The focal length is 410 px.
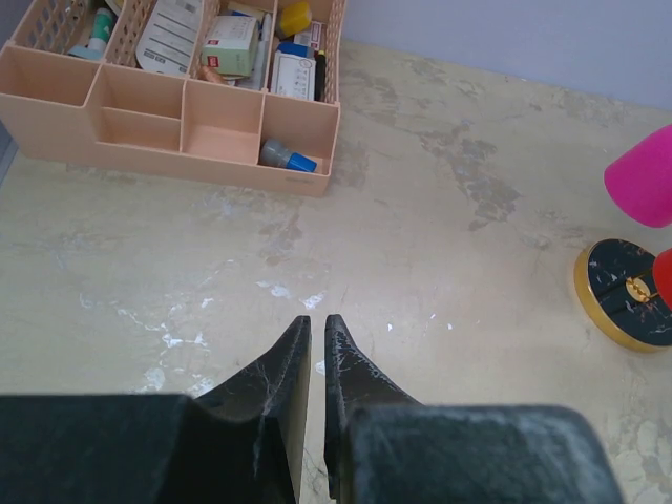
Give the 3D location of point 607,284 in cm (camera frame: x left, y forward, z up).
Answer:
(-34.0, 51.7, -3.6)

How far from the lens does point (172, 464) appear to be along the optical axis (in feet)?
0.126

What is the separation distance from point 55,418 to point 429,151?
1.937 feet

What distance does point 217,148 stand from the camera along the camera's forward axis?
0.467 metres

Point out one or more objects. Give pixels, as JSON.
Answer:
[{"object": "wine glass rack", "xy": [626, 293]}]

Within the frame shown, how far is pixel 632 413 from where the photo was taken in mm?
463

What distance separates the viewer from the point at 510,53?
685 mm

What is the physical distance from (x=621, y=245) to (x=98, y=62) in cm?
66.6

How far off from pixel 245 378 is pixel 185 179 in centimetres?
42.2

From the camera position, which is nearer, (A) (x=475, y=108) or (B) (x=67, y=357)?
(B) (x=67, y=357)

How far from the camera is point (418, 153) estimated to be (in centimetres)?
57.2

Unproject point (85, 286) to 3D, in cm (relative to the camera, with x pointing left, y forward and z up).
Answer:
(24.5, 38.7, -2.9)

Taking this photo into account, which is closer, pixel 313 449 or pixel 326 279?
pixel 313 449

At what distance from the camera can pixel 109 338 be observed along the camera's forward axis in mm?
371

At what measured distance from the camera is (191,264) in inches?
16.61

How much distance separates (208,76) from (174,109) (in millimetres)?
66

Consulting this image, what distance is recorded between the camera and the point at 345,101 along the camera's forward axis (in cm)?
58.7
